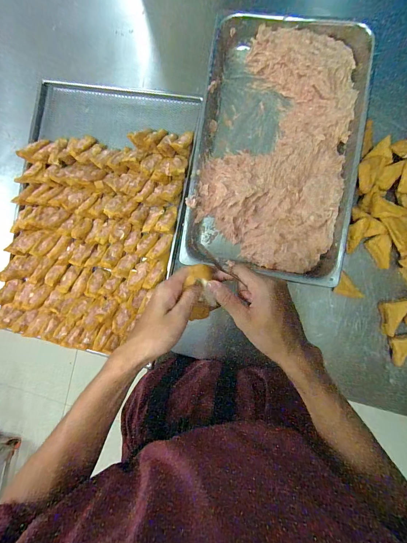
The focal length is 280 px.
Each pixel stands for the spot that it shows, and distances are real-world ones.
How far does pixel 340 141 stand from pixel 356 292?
0.32 metres

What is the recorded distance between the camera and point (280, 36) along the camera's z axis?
0.58 metres

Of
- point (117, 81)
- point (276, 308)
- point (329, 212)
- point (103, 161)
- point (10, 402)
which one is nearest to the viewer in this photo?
point (276, 308)

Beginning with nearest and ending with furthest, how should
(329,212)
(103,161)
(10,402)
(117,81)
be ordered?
(329,212) < (103,161) < (117,81) < (10,402)

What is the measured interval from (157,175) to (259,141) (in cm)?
24.8

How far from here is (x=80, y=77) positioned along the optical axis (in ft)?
3.23

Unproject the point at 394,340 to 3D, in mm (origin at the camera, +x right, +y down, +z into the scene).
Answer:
(402, 146, 583)

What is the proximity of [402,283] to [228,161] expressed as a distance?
0.45 m

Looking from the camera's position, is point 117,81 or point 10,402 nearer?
point 117,81

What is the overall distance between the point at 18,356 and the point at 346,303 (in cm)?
224.7

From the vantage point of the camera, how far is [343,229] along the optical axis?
1.826 feet

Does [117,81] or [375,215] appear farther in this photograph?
[117,81]

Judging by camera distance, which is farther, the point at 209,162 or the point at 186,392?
the point at 209,162

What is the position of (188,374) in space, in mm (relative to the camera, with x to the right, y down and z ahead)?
(-31, 204, 549)

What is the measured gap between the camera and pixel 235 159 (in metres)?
0.60

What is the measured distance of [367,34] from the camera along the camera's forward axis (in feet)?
1.83

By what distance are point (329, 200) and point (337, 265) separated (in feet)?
0.43

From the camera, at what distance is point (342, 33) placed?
0.57 metres

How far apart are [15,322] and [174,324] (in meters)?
0.51

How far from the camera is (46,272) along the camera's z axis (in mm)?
663

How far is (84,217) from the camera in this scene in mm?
679

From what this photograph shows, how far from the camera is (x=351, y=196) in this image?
21.81 inches

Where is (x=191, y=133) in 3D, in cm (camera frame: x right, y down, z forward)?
(-2.8, -31.4, 63.0)
